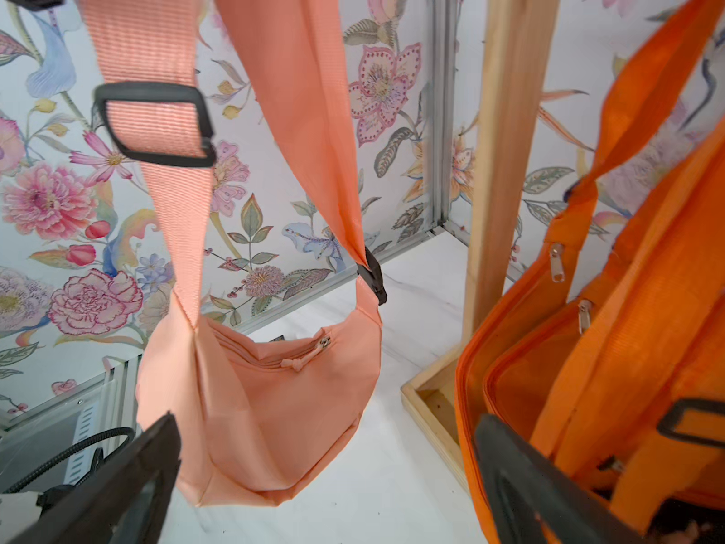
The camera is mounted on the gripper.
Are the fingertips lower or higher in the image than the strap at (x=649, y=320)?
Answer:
lower
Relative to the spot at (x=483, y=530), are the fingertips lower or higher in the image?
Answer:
higher
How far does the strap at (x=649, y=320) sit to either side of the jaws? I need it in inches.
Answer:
right 5.7in
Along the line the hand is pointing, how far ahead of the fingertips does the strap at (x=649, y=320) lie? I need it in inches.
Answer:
2.0in
